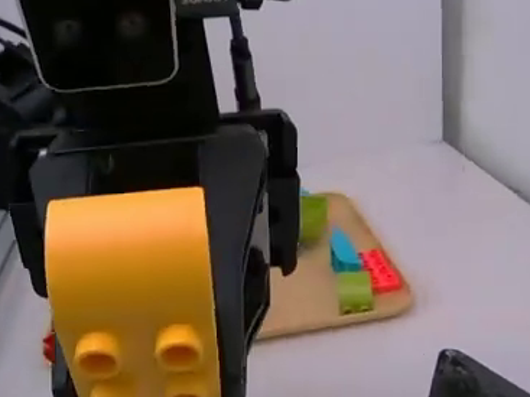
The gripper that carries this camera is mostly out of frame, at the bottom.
Operator question: how far should I jog the arm left/right and up/down to center on the yellow block at (127, 256)?
Answer: Left: 1.3 cm and up: 1.3 cm
